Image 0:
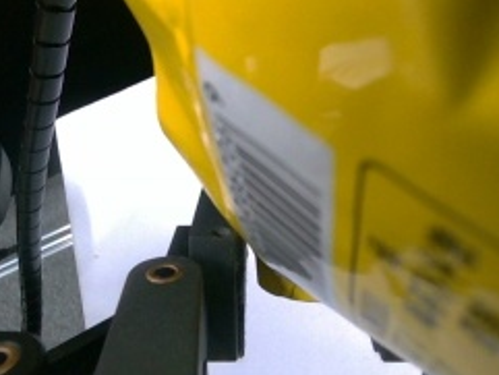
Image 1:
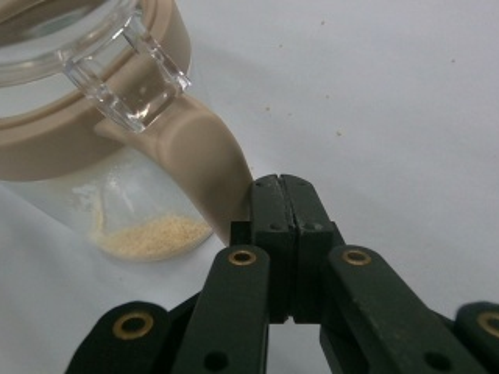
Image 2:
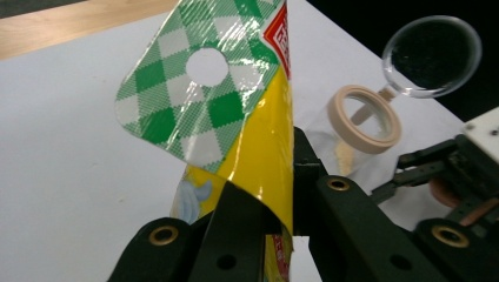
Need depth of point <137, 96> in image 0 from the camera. 38 cm
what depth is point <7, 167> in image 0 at 27 cm
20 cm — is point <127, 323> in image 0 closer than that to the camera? yes
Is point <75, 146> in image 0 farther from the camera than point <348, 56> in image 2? no
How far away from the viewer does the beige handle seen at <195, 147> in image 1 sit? 7 cm
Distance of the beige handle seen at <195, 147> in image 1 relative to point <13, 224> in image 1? 16 cm
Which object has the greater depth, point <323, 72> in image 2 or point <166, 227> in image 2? point <323, 72> in image 2
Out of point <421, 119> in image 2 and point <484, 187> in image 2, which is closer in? point <484, 187> in image 2
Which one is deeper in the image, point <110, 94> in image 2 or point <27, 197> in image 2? point <110, 94> in image 2
